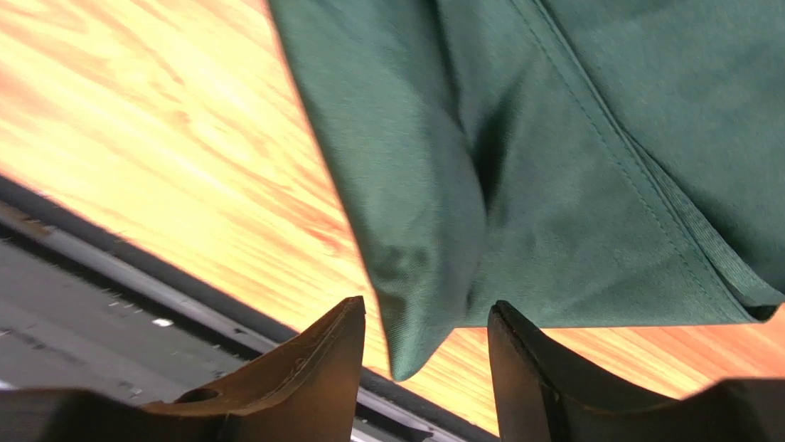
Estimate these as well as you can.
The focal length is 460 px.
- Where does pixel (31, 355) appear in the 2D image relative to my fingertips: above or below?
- below
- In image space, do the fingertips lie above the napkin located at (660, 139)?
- no
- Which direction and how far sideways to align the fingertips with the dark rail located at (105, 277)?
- left by 0.163 metres
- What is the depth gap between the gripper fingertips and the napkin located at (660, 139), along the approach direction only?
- 0.048 metres
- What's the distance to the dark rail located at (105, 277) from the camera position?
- 0.231 metres
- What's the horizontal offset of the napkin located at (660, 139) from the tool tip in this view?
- right by 0.081 metres
